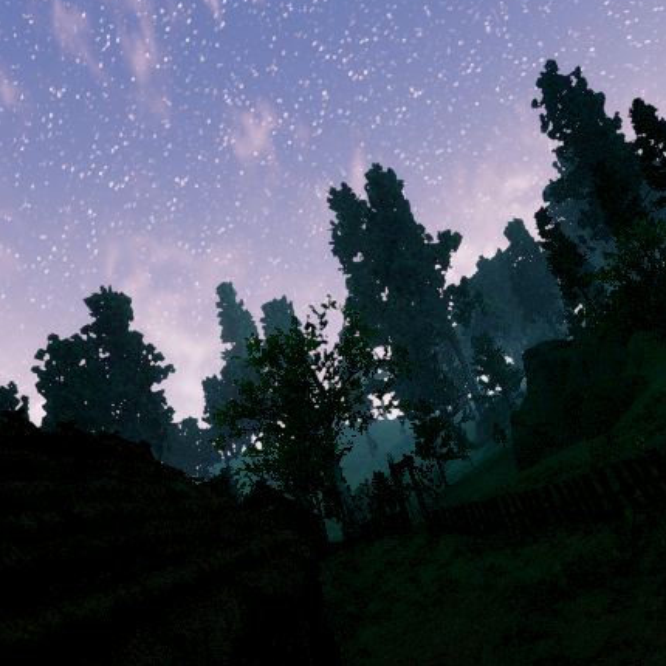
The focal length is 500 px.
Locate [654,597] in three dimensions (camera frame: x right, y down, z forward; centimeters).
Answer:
(619, 510, 893)

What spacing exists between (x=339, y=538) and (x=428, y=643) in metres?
67.7

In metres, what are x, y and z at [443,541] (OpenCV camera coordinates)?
(4.71, 8.83, 20.53)

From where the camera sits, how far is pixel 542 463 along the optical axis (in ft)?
132

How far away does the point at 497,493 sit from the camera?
3189 cm

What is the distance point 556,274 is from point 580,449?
2901 centimetres

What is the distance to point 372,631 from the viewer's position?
15.9 meters

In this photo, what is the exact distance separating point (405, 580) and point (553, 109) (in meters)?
76.4

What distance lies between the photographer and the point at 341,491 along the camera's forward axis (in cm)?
3254

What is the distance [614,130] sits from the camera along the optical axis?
6782 cm

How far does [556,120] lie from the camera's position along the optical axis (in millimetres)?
71464

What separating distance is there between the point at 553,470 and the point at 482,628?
21.4 metres

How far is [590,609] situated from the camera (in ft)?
33.2

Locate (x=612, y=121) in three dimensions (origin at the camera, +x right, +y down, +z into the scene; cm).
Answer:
(4047, -3060, 6815)

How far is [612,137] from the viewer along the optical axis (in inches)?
2753

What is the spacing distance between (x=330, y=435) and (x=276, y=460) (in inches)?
972

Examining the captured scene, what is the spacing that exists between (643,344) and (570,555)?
3836 centimetres

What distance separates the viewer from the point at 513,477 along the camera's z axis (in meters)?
39.9
